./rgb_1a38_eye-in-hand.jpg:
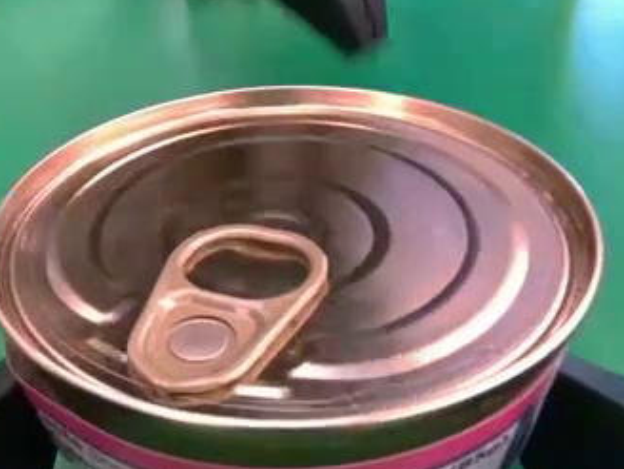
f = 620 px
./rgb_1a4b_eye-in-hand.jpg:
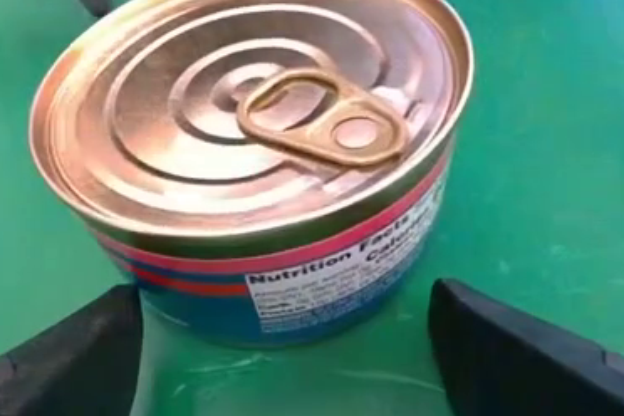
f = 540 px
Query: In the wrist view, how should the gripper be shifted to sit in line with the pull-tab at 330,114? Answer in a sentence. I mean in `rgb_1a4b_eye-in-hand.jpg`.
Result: The planar move that aligns the end effector with the pull-tab at 330,114 is 0.00 meters right and 0.04 meters up.
